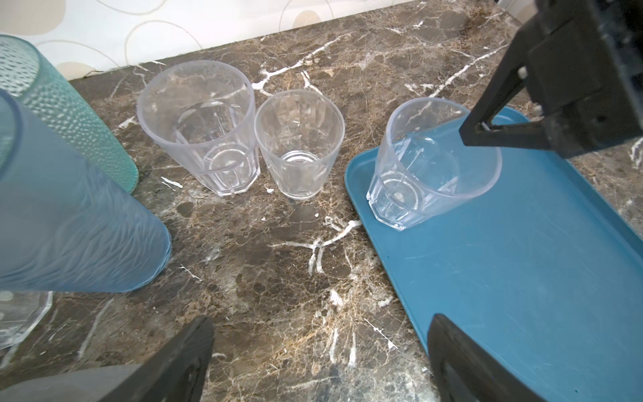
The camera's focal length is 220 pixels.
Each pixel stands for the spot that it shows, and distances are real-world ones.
The segment joining pixel (x=247, y=82) and pixel (x=395, y=215) has a length of seventeen centimetres.
From the lens, pixel (x=128, y=215) is about fifteen centimetres away.
In camera coordinates, pixel (x=247, y=82) has a depth of eighteen centimetres.
